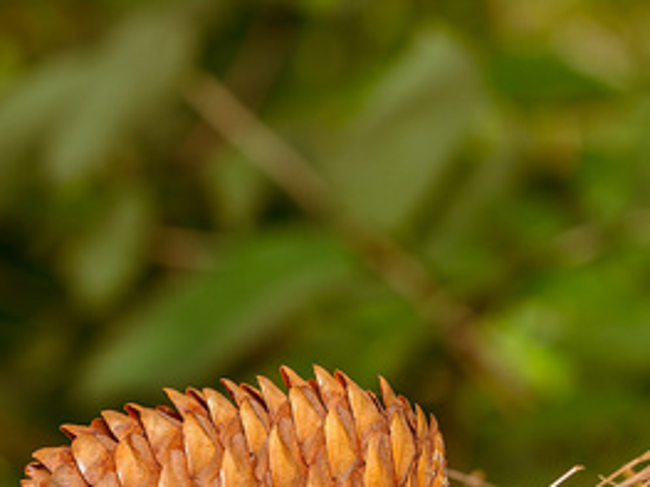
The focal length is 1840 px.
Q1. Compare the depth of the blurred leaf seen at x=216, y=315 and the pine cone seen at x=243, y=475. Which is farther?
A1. blurred leaf

